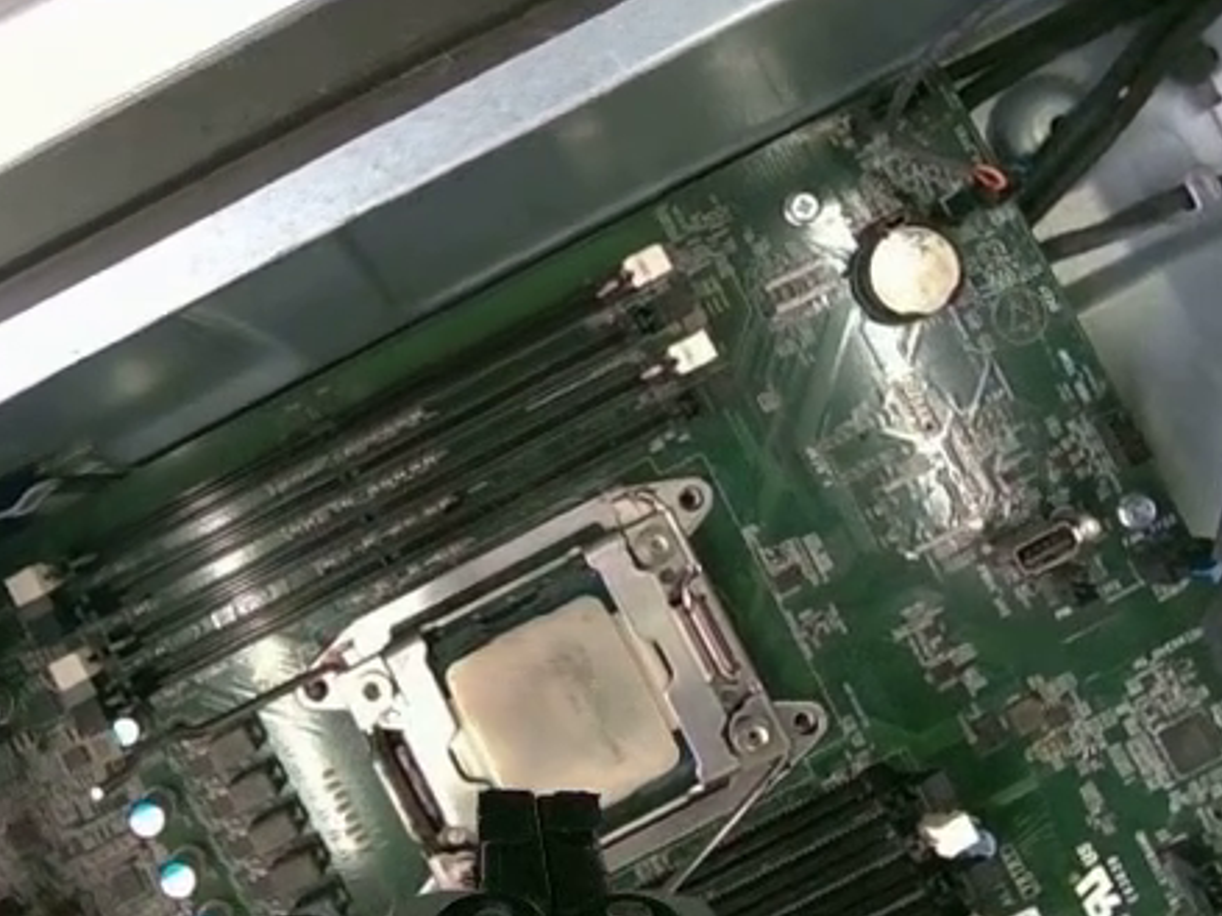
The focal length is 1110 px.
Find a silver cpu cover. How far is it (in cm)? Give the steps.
Position in the image: (574, 655)
Opposite edges: (390, 793), (728, 622)
Apparent span = √((728 − 390)² + (793 − 622)²) = 379 px
Actual span ≈ 8.3 cm
Distance from the camera = focal length × actual span / apparent span = 1110 × 8.3 / 379 = 24.3 cm
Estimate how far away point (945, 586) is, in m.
0.246
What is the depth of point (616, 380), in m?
0.243
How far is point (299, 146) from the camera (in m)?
0.101
